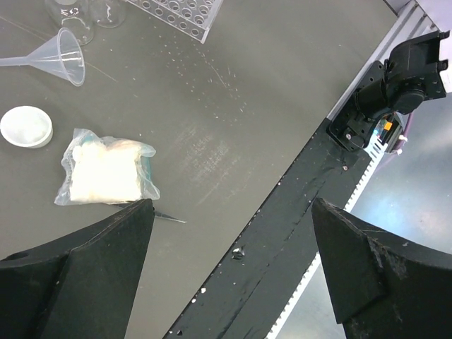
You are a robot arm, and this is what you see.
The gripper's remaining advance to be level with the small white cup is 14.2 cm.
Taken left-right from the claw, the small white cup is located 22.2 cm to the left.
